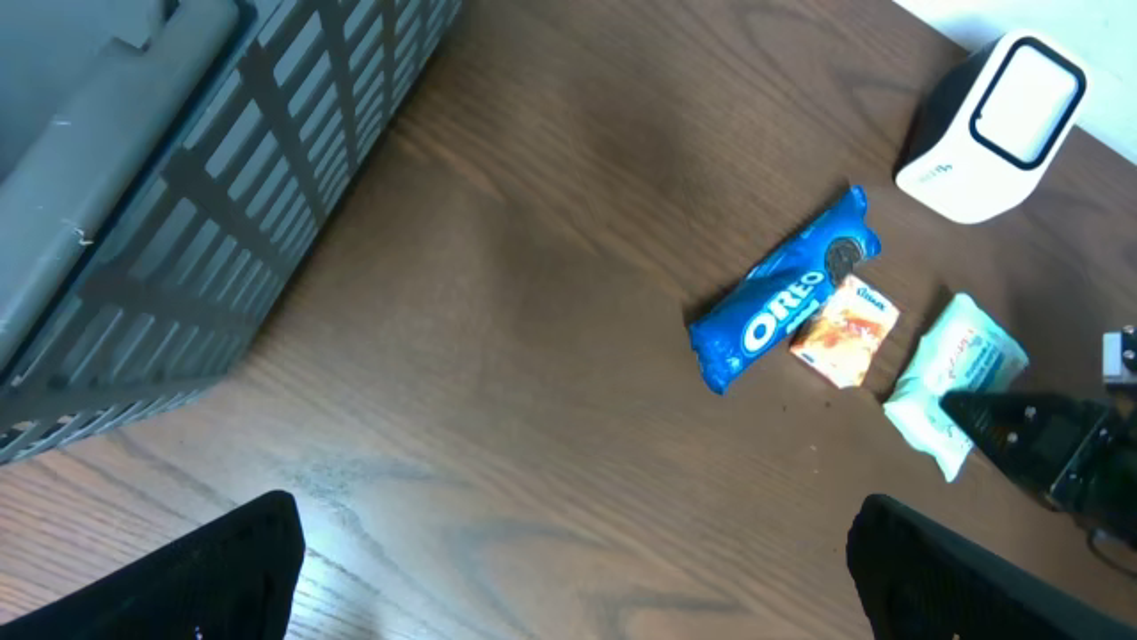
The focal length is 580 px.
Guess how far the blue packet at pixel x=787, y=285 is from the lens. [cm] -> ~41.2 cm
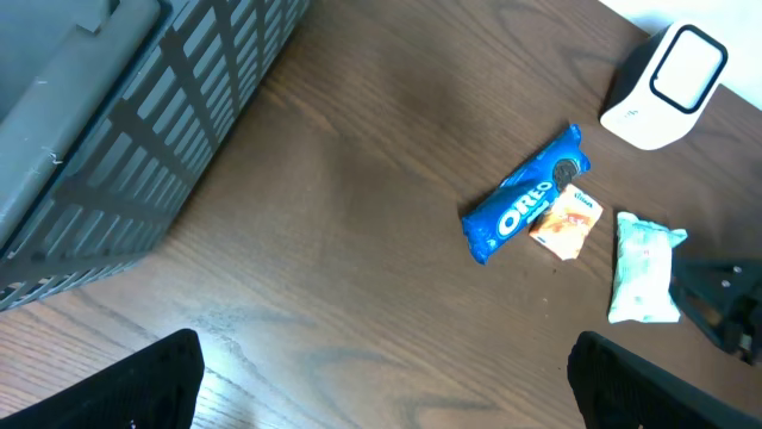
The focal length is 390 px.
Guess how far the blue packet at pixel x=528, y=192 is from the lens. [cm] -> ~41.1 cm
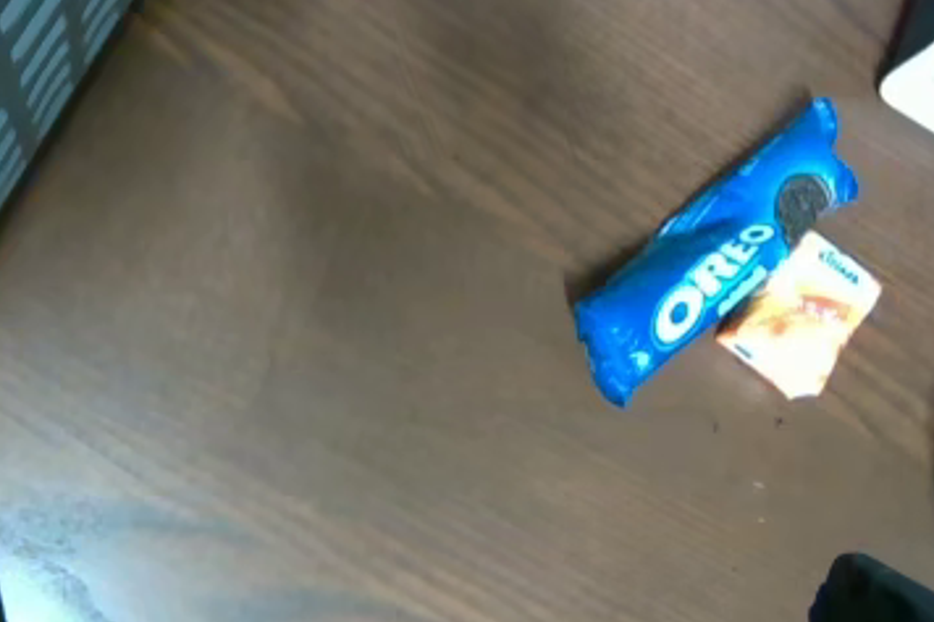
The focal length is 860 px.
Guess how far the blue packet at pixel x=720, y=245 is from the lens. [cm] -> ~41.2 cm
